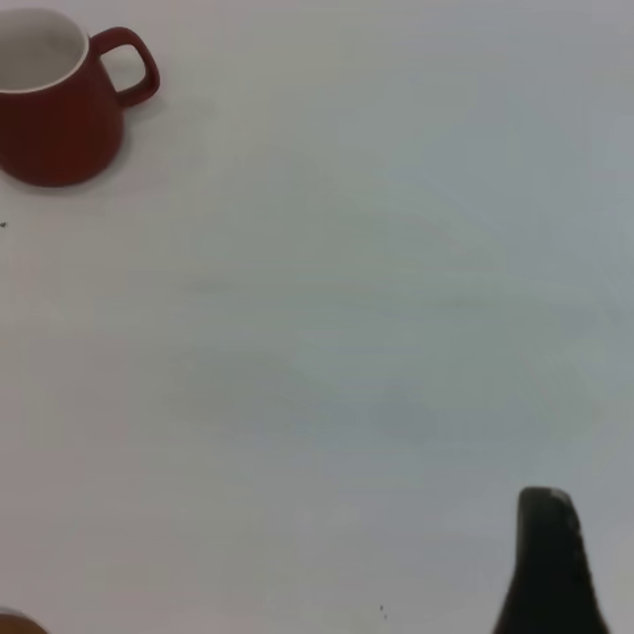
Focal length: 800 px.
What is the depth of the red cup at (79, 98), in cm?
52.8
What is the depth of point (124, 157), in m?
0.581
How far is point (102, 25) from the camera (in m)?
0.643
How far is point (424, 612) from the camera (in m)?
0.442
